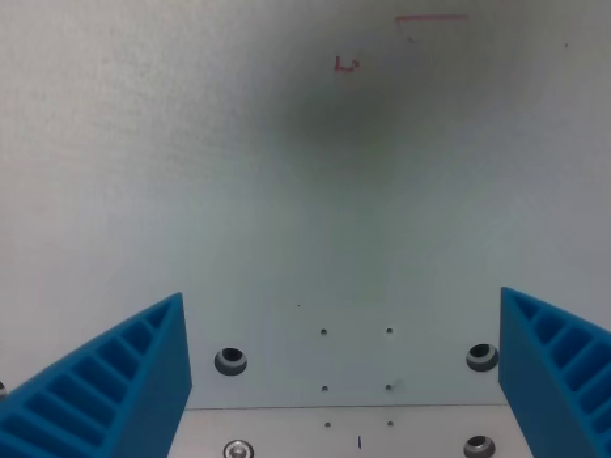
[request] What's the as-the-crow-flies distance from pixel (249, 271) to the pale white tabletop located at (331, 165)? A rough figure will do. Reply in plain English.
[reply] As the crow flies, pixel (249, 271) to the pale white tabletop located at (331, 165) is 0.07 metres.
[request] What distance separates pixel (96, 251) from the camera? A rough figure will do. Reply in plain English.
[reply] As far as I can tell, pixel (96, 251) is 0.42 metres from the camera.
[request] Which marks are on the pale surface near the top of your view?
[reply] A red line and some small red pen-like marks are on the pale surface.
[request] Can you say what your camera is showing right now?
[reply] Two blue ribbed gripper fingers are held over a bare, pale grey surface with some red marks at the top and several holes near the bottom.
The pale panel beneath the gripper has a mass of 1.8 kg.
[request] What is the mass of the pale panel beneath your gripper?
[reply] The pale panel has a mass of 1.8 kg.
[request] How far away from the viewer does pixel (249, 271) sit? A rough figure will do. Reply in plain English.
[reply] The camera sees pixel (249, 271) at a depth of 0.42 metres.
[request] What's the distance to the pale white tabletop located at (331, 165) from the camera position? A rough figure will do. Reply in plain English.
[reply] The pale white tabletop located at (331, 165) has a depth from the camera of 0.40 metres.
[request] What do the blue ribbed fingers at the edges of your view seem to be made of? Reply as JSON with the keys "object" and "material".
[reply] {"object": "blue ribbed fingers", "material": "plastic or rubber"}
